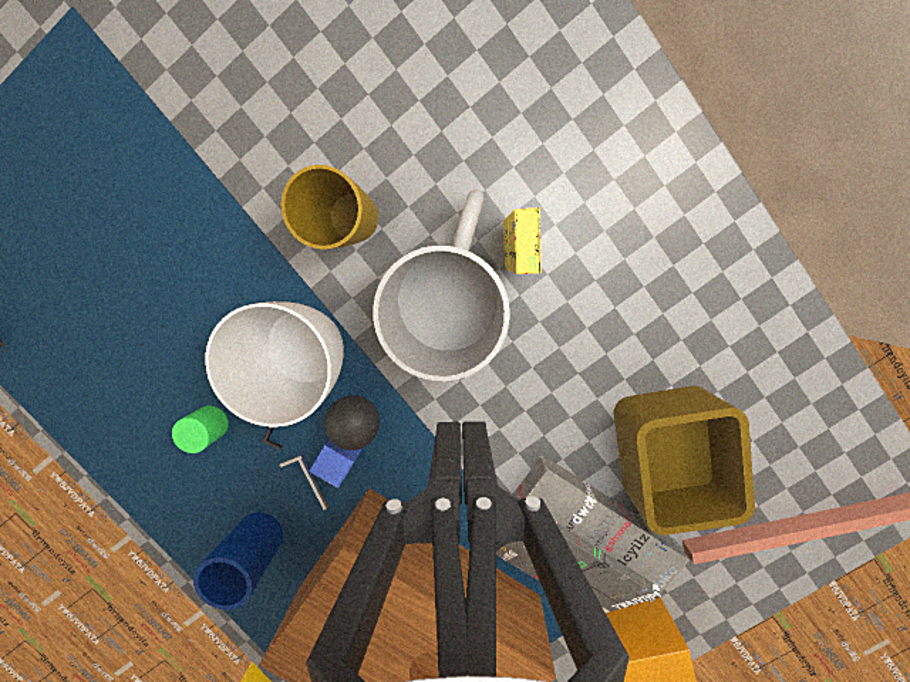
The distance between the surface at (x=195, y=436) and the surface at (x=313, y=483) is 93 mm.
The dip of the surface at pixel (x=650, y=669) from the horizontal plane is 0 degrees.
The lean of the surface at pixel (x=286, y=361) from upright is 90 degrees.
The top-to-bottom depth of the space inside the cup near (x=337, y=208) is 69 mm.
